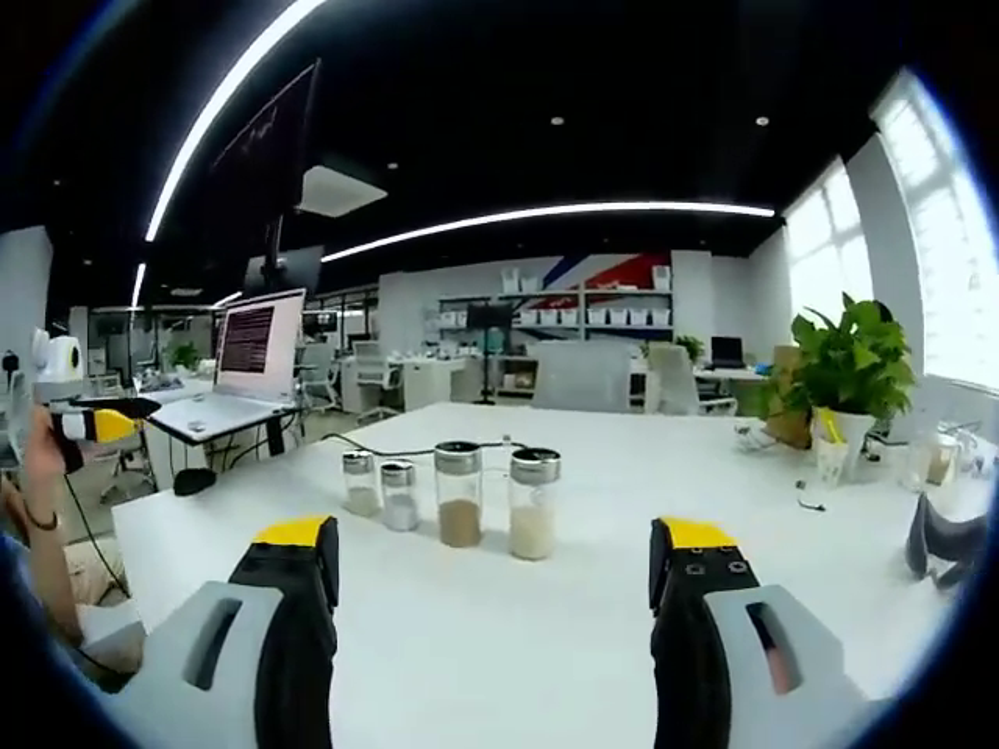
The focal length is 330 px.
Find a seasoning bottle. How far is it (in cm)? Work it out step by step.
Location: (456, 459)
Opposite edges: (437, 494), (481, 494)
Apparent size = 481 − 437 = 44 px
Physical size ≈ 5.0 cm
Distance from the camera = focal length × physical size ÷ apparent size = 330 × 5.0 ÷ 44 = 37.5 cm
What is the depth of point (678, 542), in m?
0.08
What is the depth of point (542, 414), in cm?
110.2
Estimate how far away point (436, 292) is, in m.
5.43
